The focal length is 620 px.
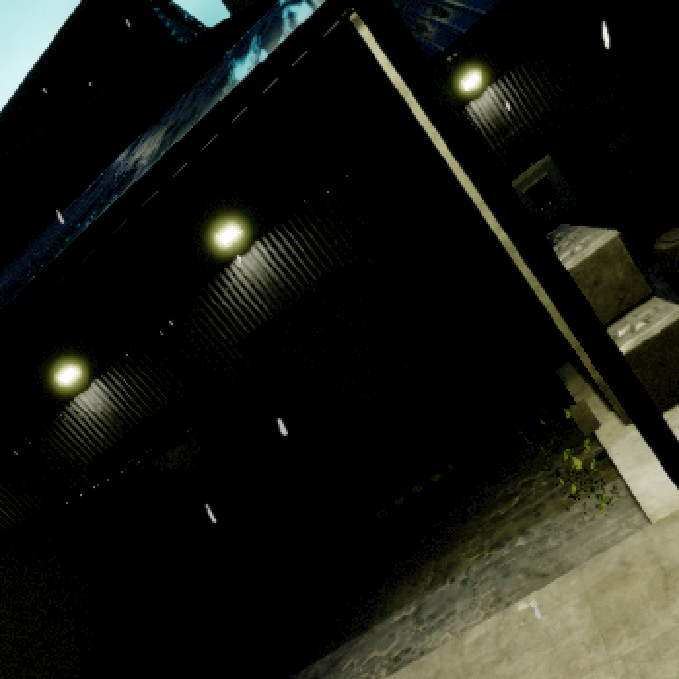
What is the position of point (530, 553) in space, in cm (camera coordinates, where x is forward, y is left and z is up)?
(697, -230, -258)

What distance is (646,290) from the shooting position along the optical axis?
7.61m

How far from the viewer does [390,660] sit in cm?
696

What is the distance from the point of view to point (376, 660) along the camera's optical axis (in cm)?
720

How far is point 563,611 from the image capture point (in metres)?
4.67

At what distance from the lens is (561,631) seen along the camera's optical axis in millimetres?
4482

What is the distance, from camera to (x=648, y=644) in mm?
3754

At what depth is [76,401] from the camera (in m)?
15.3

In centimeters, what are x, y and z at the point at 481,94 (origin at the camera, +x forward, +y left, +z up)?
(1808, -404, 658)

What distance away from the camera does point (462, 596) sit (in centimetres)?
718

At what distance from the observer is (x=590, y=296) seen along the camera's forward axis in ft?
25.4

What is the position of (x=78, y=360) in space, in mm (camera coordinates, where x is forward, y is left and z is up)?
(15101, 5795, -638)
